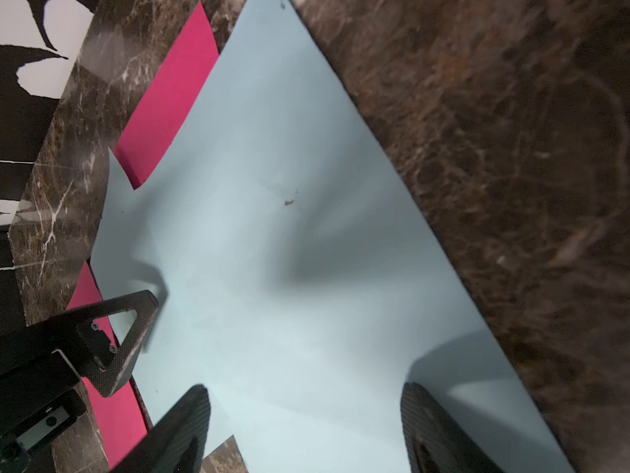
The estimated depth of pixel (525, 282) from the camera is 7.7 cm.
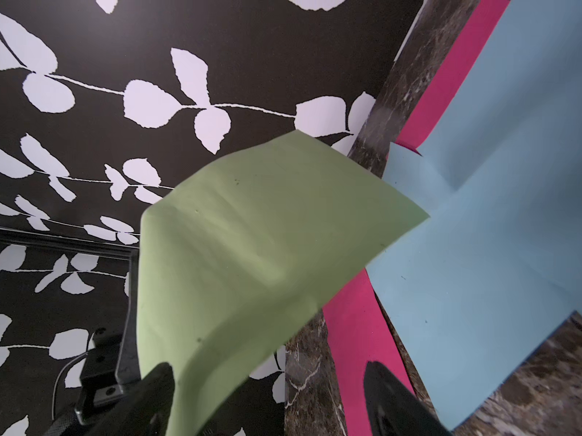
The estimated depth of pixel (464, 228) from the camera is 19.5 cm.
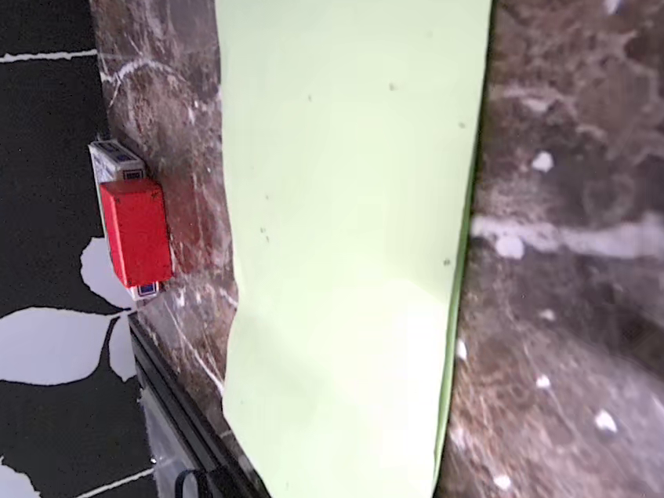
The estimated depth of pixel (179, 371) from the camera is 41.4 cm.
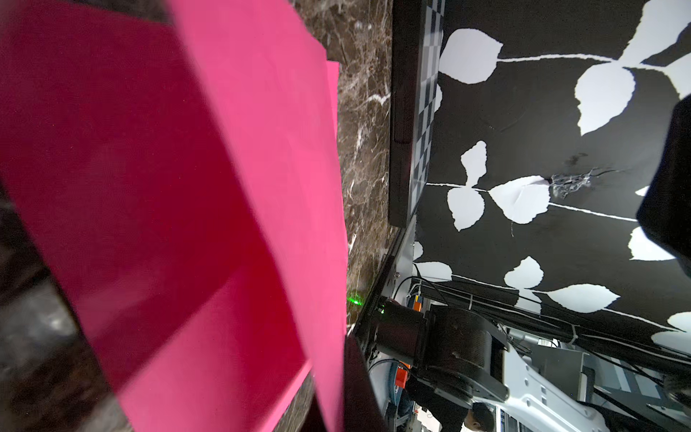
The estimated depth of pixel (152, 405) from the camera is 8.4 cm.
